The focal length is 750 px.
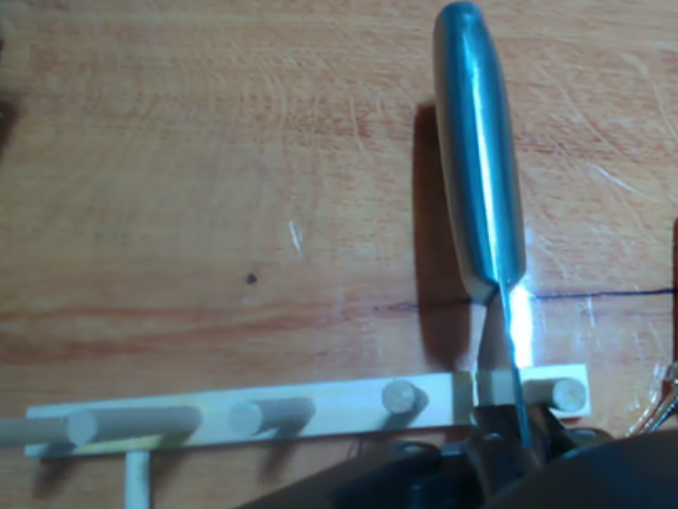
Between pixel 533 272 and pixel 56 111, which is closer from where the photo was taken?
pixel 533 272

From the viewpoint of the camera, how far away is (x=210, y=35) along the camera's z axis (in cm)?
34.8

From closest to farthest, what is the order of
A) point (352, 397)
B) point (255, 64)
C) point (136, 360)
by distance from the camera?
point (352, 397)
point (136, 360)
point (255, 64)

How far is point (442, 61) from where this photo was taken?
9.69 inches

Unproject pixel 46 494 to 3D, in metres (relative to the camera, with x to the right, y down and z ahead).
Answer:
(-0.115, 0.094, 0.307)

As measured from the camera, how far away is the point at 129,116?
343 mm

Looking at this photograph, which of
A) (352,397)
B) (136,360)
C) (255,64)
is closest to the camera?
(352,397)

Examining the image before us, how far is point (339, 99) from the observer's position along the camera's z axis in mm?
334

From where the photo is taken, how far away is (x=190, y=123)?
339 mm

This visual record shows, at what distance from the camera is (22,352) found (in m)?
0.323

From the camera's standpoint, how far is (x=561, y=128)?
318 mm

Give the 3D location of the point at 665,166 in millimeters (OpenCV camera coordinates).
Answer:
(136, -37, 309)

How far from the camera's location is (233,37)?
347 millimetres

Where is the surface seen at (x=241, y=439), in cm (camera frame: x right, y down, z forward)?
(-3.7, 7.1, 29.2)

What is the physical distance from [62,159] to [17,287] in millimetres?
58

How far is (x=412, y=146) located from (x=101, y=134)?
138 millimetres

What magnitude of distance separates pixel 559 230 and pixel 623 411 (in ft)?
0.248

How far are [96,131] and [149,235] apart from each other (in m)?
0.056

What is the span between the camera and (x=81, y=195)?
0.337 meters

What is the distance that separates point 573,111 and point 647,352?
0.346 feet

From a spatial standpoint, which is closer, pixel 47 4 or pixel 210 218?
pixel 210 218

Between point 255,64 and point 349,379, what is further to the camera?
point 255,64

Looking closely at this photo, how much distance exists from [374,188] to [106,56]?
0.455 feet
